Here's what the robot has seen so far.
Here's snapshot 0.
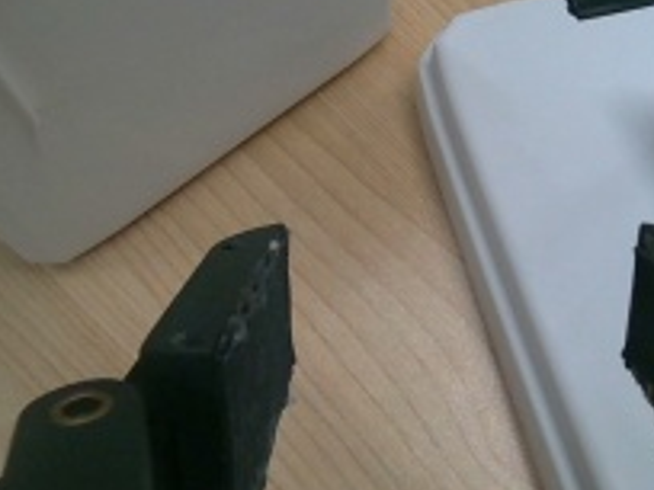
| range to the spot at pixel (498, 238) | 19.5 centimetres. |
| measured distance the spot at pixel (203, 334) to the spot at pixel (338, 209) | 16.0 centimetres. |
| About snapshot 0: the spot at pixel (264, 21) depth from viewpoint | 20.9 centimetres. |
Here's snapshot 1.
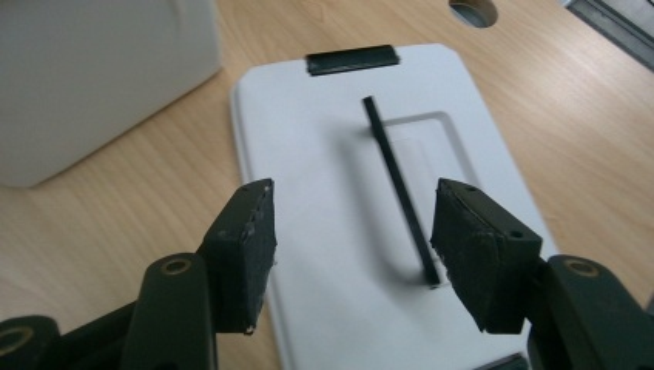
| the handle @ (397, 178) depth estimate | 16.8 centimetres. |
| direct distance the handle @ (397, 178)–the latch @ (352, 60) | 11.3 centimetres. |
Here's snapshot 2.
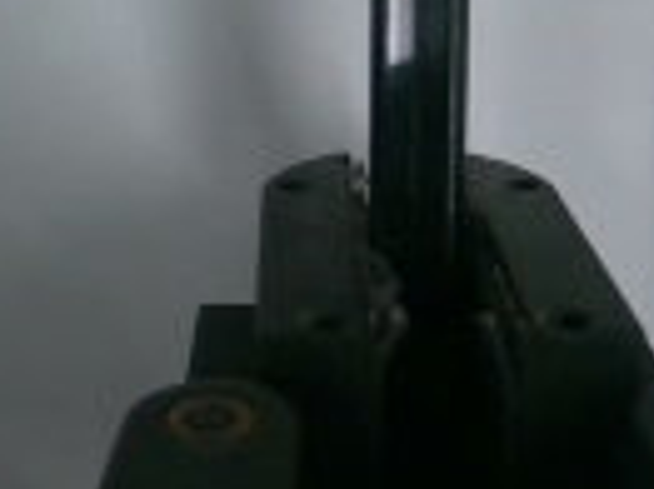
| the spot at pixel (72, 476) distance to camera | 12.1 centimetres. |
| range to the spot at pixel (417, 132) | 7.5 centimetres. |
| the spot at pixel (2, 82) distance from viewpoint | 11.0 centimetres. |
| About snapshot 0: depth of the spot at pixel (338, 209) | 23.4 centimetres. |
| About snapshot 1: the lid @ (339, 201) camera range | 20.0 centimetres. |
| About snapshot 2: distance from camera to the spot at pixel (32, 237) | 11.4 centimetres. |
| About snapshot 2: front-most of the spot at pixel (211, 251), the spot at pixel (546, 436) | The spot at pixel (546, 436). |
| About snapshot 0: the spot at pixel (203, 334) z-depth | 7.6 centimetres. |
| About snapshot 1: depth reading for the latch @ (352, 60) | 24.0 centimetres. |
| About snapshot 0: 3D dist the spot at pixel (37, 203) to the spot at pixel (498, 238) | 12.8 centimetres. |
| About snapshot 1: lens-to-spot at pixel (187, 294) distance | 6.0 centimetres. |
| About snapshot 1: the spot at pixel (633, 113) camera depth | 29.8 centimetres. |
